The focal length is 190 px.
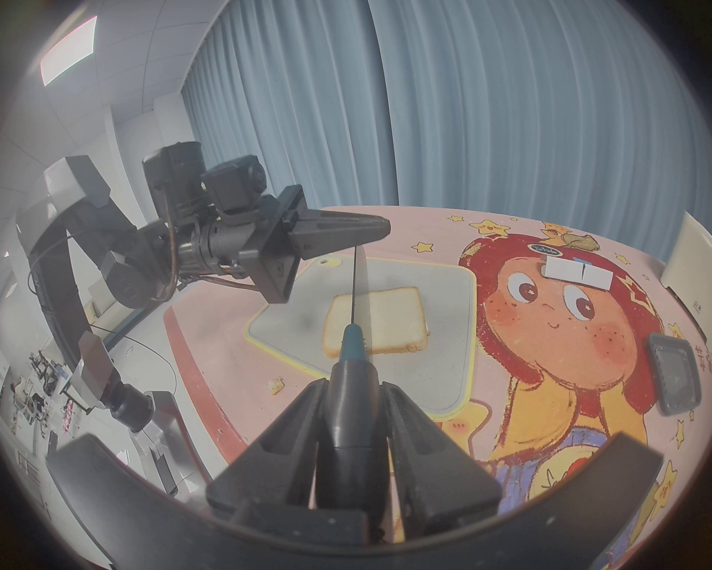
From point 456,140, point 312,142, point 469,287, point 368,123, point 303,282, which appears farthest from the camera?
point 312,142

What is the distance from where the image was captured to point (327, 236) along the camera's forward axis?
0.445 feet

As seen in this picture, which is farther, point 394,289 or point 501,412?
point 394,289

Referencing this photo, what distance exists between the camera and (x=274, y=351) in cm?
19.2

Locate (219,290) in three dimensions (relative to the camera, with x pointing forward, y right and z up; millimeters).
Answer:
(331, -268, -11)

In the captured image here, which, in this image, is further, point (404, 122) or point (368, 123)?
point (368, 123)

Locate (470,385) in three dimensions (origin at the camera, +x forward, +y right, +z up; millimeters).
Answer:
(127, 91, -79)

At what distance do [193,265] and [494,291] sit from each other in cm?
32.1

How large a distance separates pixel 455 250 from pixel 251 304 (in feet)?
1.082

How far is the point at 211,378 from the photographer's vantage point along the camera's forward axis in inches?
6.83

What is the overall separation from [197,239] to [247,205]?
6.2cm

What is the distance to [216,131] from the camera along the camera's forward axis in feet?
5.052

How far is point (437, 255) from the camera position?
0.282 metres

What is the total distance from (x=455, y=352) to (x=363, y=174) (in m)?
1.098

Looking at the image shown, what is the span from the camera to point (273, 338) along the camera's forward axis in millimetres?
208

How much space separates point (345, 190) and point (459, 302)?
1178mm

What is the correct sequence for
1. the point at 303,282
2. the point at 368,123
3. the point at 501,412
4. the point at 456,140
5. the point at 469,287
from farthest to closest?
1. the point at 368,123
2. the point at 456,140
3. the point at 303,282
4. the point at 469,287
5. the point at 501,412

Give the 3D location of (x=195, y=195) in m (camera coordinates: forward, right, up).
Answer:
(0.120, -0.130, 0.073)

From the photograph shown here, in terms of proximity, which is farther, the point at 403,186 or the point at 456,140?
the point at 403,186

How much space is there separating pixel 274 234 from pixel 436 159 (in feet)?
3.050

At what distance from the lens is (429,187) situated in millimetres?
858

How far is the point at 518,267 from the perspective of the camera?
0.223 m

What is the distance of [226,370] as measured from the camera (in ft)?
0.594
